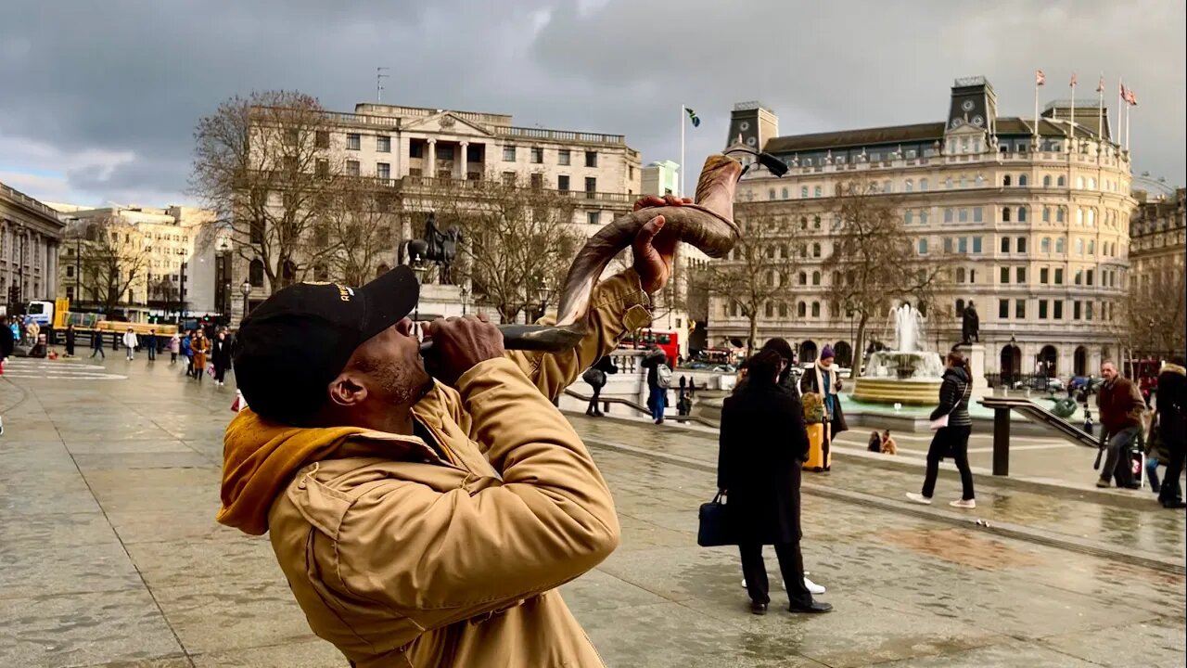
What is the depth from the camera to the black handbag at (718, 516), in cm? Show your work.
Opposite edges: (719, 492), (719, 546)
Physical span parallel to the image plane: about 37.0 cm
Span in pixels = 546 - 492 = 54 px
Focal length: about 970 px
Depth = focal length * physical span / span in pixels = 970 * 37.0 / 54 = 664.6 cm
